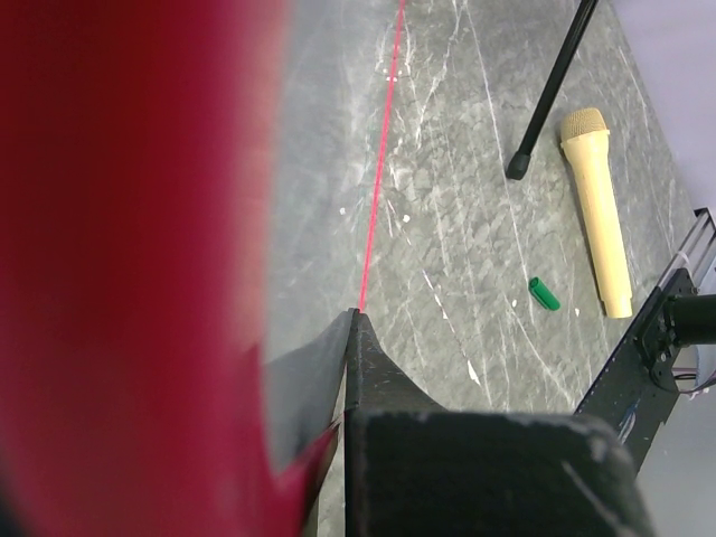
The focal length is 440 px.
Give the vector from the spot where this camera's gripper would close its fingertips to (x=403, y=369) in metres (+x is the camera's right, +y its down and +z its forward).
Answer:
(0.041, 0.055, 0.175)

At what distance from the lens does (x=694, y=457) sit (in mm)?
566

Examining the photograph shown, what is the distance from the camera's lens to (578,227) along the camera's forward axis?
496 mm

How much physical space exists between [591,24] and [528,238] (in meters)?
0.39

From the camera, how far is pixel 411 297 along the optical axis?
0.34 m

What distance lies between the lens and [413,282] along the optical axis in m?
0.34

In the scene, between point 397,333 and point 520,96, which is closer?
point 397,333

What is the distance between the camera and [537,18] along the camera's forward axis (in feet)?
1.72

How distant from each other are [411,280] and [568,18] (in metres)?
0.47

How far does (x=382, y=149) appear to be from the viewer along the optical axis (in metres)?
0.35

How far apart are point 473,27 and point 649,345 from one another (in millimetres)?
421

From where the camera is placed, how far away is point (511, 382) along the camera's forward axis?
0.39 m

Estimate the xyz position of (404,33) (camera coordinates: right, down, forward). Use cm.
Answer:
(4.3, -21.1, 38.5)

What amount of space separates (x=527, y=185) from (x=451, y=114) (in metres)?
0.12

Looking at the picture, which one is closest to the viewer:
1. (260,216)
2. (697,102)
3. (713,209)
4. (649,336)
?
(260,216)

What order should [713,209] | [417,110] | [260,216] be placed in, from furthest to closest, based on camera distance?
1. [713,209]
2. [417,110]
3. [260,216]

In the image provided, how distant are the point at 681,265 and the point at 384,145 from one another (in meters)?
0.56

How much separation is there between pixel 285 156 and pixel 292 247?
0.169 ft

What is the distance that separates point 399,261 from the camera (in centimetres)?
33.9

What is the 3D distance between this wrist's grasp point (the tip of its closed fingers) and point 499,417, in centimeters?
11.6

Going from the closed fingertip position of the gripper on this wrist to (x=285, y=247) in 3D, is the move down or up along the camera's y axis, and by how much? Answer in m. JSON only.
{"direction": "up", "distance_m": 0.030}

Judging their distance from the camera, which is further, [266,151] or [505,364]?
[505,364]

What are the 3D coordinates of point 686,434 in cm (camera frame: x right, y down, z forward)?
(42.9, 21.2, 56.3)

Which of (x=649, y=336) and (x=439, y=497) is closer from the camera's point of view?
(x=439, y=497)

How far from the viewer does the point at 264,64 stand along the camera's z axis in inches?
9.21

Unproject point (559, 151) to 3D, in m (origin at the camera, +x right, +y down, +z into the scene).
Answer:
(0.234, -0.137, 0.499)

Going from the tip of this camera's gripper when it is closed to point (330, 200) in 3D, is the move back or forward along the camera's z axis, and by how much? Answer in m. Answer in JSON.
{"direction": "forward", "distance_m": 0.126}
